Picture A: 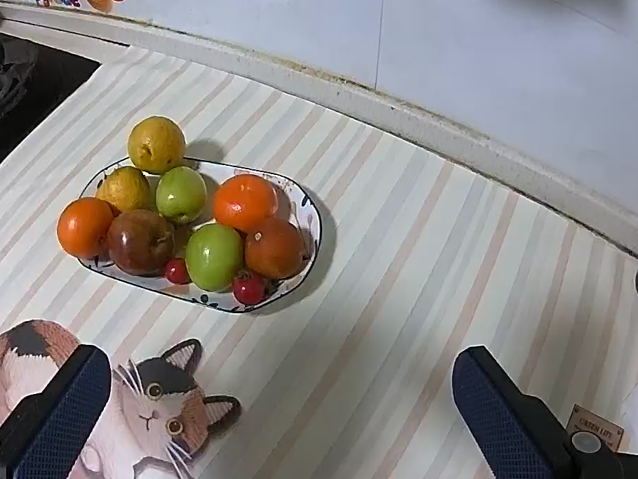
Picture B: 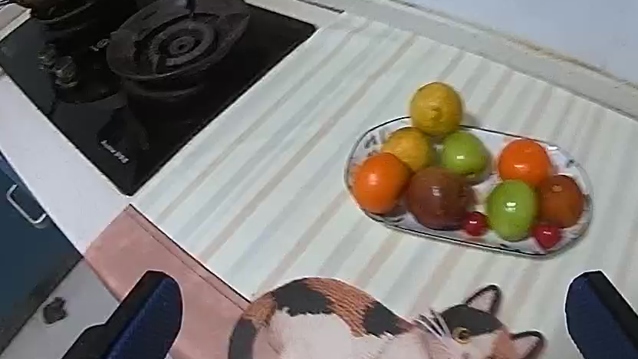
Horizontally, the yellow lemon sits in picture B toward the right.
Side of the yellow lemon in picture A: left.
